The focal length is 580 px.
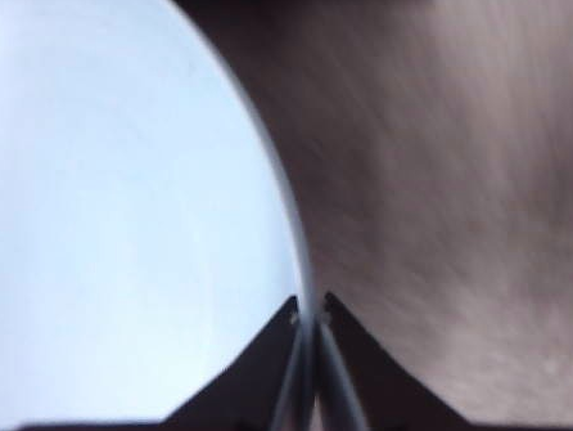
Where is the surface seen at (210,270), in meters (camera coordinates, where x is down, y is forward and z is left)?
(0.015, 0.159, 0.021)

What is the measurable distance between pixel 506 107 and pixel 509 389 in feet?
0.275

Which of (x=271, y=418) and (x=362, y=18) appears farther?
(x=362, y=18)

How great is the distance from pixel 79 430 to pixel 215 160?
0.100 metres

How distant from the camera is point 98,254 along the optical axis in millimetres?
178

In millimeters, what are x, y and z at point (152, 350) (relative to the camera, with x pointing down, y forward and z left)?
(39, 171, 39)

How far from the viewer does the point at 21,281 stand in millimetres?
192

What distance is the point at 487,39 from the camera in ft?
0.571

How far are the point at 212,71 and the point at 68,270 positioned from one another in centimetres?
8.1

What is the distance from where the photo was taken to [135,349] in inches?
6.86

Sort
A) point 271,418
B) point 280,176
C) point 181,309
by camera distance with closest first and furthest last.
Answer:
point 271,418
point 280,176
point 181,309

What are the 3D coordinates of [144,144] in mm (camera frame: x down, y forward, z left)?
(-20, 164, 40)

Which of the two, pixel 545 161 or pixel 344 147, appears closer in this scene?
pixel 545 161

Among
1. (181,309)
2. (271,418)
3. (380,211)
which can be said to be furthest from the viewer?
(380,211)

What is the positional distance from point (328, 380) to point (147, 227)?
84 millimetres

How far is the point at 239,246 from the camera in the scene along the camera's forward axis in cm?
15.1

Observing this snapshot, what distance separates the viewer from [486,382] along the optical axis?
6.80 inches

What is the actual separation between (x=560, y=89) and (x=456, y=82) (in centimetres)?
3.0

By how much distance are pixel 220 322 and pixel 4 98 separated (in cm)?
9.9

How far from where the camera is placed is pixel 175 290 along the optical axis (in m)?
0.166

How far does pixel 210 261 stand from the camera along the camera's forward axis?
15.9 cm

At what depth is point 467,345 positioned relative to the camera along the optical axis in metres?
0.176

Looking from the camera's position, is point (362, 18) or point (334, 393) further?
point (362, 18)
